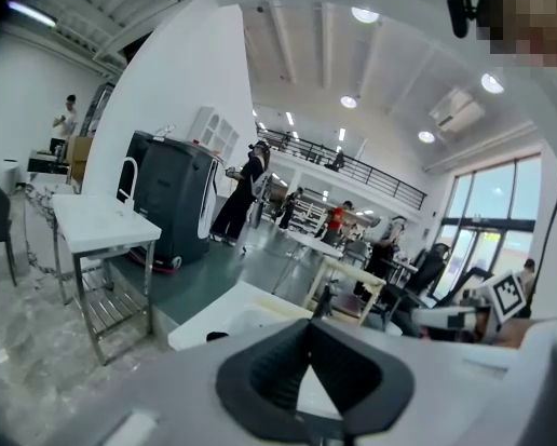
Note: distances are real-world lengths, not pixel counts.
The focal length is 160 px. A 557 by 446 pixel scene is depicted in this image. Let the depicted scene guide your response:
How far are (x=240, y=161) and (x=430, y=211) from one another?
20.812 feet

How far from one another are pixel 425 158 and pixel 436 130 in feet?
4.23

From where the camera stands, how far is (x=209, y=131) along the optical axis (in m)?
2.49

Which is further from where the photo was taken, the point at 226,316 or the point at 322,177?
the point at 322,177

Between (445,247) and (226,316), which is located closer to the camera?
(226,316)

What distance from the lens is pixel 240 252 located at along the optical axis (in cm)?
229.0

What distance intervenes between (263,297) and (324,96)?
6.78 metres

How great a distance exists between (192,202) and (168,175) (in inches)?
11.36

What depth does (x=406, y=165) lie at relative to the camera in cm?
490.5

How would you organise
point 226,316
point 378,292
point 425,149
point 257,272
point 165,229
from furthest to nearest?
point 425,149, point 257,272, point 165,229, point 378,292, point 226,316

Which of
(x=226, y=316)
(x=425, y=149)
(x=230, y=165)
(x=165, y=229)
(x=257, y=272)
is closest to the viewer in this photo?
(x=226, y=316)

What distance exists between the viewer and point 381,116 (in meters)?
4.65

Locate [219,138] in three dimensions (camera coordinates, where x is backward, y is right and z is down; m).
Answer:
(-2.779, -1.074, -1.511)

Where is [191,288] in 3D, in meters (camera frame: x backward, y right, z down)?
(-1.198, -0.713, 0.511)

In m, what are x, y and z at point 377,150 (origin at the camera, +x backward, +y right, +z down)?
(-5.171, 3.545, -2.784)

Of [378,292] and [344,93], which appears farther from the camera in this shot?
[344,93]

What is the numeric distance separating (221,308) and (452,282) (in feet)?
17.58

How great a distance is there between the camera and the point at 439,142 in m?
3.69

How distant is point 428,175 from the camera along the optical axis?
15.351 ft

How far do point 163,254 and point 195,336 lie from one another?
3.717 feet

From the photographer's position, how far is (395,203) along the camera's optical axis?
4978 millimetres

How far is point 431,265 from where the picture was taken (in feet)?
3.71

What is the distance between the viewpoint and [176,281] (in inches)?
47.25
